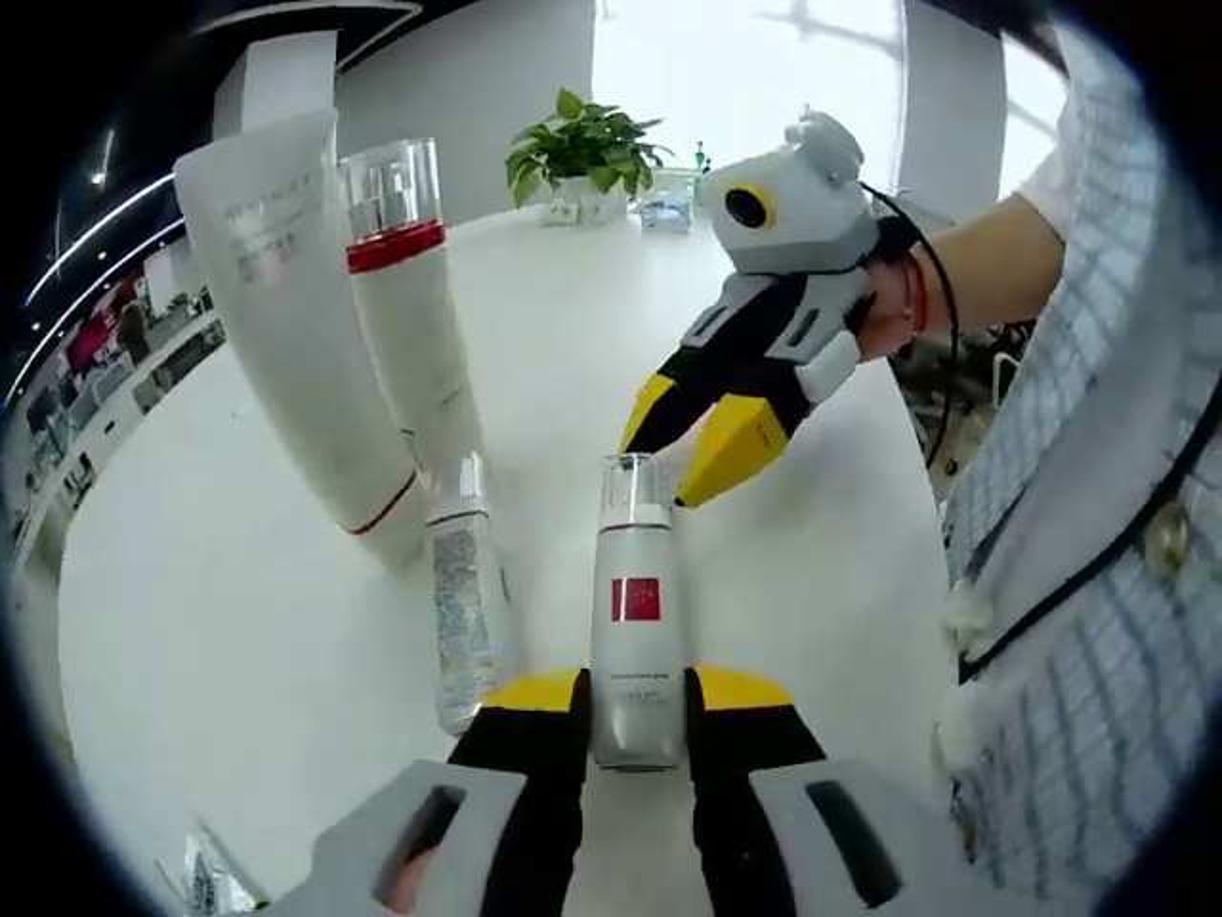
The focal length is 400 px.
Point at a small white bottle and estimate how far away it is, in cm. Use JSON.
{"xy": [634, 631], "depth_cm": 11.5}
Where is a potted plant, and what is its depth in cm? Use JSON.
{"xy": [583, 153], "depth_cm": 68.8}
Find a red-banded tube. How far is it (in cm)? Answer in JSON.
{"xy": [411, 325], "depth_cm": 14.6}
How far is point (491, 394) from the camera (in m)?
0.262
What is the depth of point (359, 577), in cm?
15.7
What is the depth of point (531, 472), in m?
0.207
